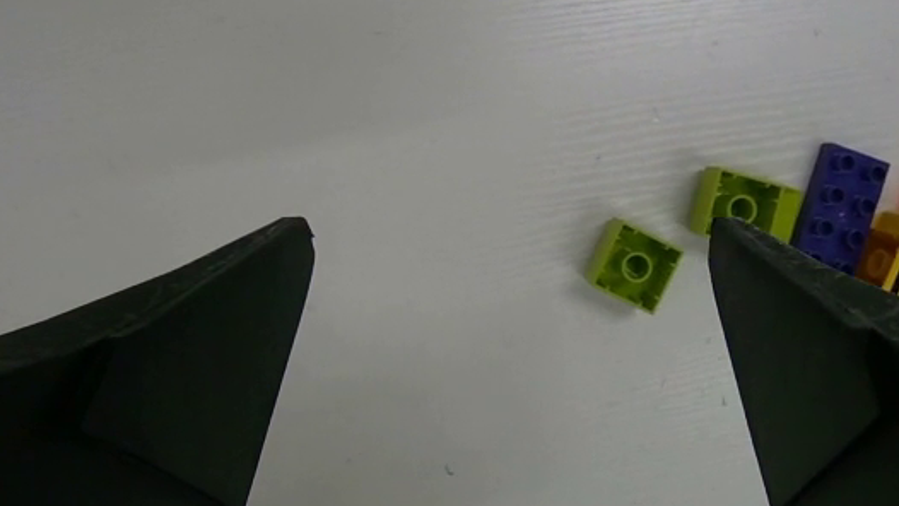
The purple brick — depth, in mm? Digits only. 312
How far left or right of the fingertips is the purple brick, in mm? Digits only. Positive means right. 154
